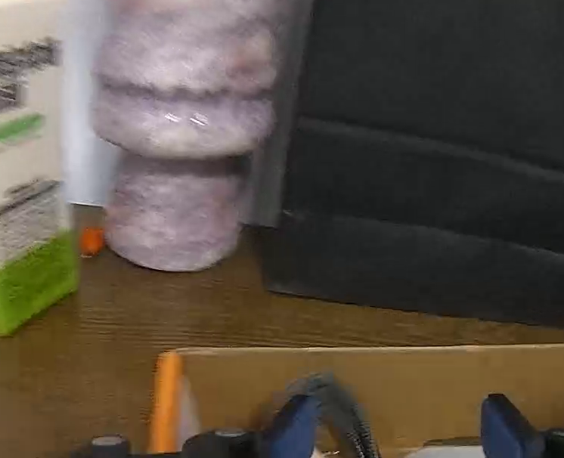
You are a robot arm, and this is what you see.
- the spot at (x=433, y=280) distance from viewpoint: 39.4cm
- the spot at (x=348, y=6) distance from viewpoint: 32.2cm
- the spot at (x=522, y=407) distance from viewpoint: 27.7cm
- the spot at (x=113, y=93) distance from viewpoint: 34.8cm
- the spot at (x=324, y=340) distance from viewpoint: 36.4cm
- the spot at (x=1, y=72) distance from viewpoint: 26.1cm
